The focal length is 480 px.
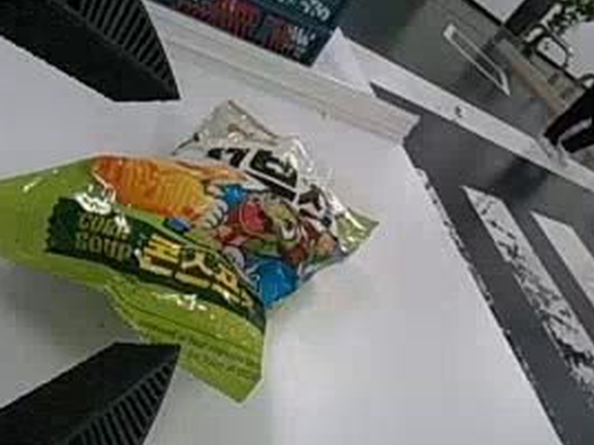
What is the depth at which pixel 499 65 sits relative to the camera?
6.594 m

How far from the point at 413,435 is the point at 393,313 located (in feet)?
0.351

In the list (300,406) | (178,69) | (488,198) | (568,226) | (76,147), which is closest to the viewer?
(300,406)

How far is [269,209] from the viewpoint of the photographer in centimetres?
30.1

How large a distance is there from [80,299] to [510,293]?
2.254 metres

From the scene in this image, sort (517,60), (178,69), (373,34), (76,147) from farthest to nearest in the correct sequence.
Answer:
(517,60) → (373,34) → (178,69) → (76,147)

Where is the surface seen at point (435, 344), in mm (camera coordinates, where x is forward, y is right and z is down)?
(414, 122, 108)

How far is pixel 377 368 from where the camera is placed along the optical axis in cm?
36.0

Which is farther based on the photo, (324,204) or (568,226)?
(568,226)

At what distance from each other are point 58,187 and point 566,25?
9353mm

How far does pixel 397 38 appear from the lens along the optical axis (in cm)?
427.0

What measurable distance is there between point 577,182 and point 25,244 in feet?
16.829

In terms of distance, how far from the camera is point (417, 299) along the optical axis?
44.3 cm

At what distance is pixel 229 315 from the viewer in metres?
0.246

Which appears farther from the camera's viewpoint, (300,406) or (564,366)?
(564,366)

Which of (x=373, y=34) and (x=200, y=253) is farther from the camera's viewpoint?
(x=373, y=34)

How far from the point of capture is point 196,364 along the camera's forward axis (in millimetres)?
237

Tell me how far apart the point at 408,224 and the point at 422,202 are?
70mm

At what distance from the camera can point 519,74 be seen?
7.039 metres

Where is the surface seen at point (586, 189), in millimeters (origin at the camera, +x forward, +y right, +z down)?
(4469, 2868, -330)

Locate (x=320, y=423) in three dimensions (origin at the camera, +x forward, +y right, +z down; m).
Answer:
(0.303, 0.015, 0.127)

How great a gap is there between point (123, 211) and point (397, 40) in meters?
4.412

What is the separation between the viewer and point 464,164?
9.923ft
